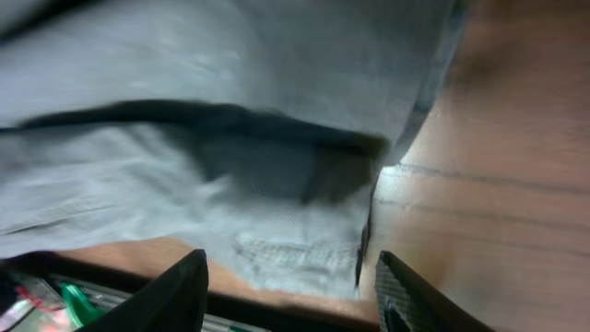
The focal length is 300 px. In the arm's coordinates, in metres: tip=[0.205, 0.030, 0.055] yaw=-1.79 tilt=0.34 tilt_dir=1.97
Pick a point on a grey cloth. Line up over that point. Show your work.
Grey cloth: at (253, 187)
Where the gripper would land: (326, 170)
Error right in the picture ≈ -0.034 m
Error up in the picture ≈ -0.011 m
Picture right, in the arm's axes = (cos(yaw), sin(yaw)) = (cos(-1.79), sin(-1.79)) = (-0.217, -0.976)
Picture up, in the arm's axes = (-sin(yaw), cos(yaw)) = (0.976, -0.217)
Move = error right × picture right + error up × picture up = -0.034 × (-0.217, -0.976) + (-0.011) × (0.976, -0.217) = (-0.003, 0.036) m
New position = tip + move = (0.205, 0.030) + (-0.003, 0.036) = (0.202, 0.066) m
Length of the move = √((-0.003)² + 0.036²) = 0.036 m
Lined up before the move (within 0.02 m)? 0.036 ≥ 0.02, so no
